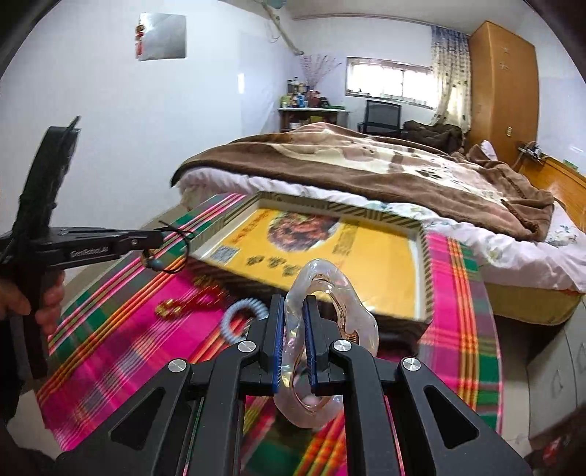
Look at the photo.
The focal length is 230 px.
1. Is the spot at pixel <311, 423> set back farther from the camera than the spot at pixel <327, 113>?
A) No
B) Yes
A) No
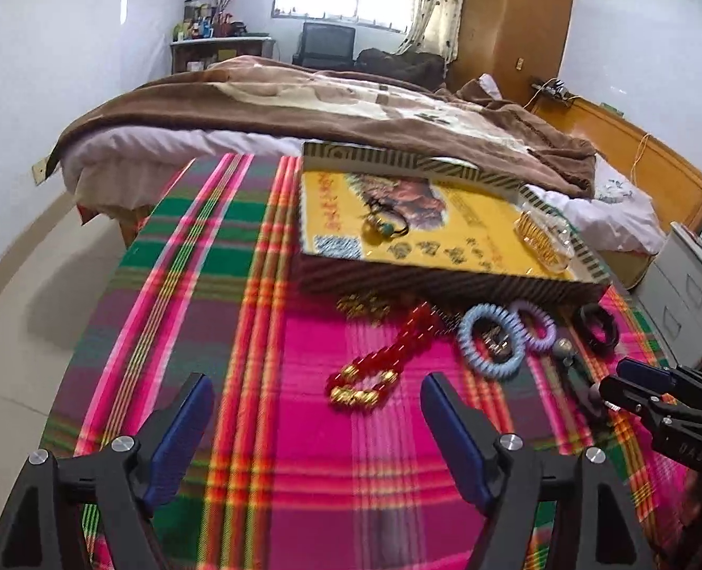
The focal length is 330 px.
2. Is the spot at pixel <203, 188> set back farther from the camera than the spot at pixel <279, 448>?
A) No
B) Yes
B) Yes
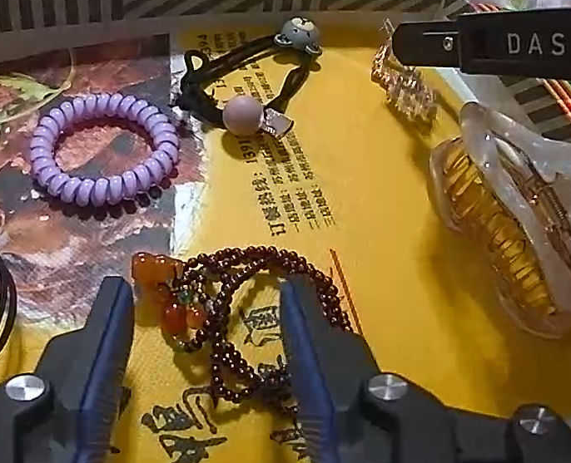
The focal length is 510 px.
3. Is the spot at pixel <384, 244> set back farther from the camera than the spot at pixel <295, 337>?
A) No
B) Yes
B) Yes
